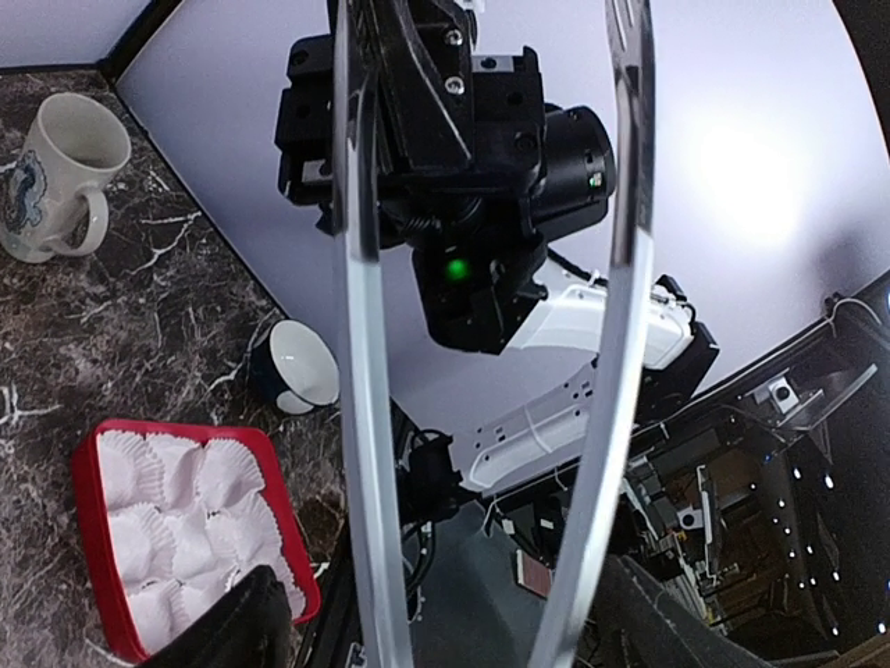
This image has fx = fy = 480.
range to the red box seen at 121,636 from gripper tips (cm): 29.2
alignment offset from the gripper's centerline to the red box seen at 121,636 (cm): left by 21.2; down by 19.0
